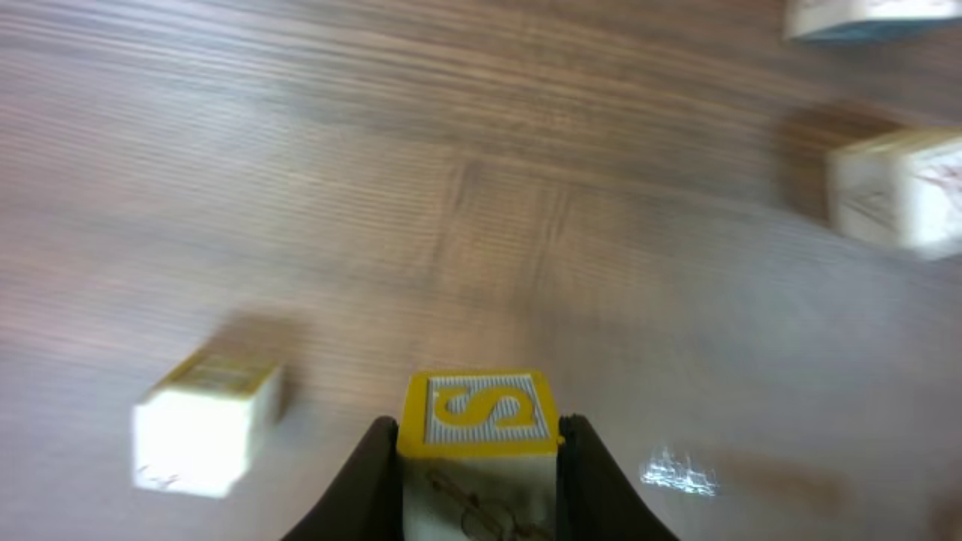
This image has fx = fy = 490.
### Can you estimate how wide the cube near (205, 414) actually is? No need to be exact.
0.04 m.

